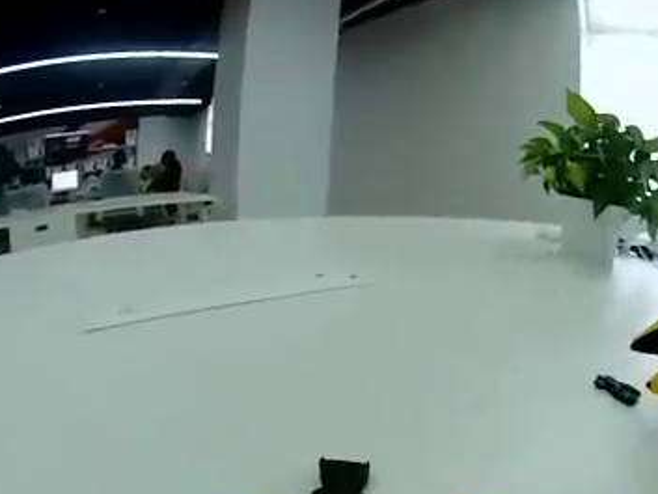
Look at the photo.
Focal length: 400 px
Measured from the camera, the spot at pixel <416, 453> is 14.4 cm away.
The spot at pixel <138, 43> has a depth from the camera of 354.6 cm.
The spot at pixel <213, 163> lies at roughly 286.2 cm from the camera.
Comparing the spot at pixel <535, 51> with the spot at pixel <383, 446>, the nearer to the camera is the spot at pixel <383, 446>.
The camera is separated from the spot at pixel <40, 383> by 17.8 cm.
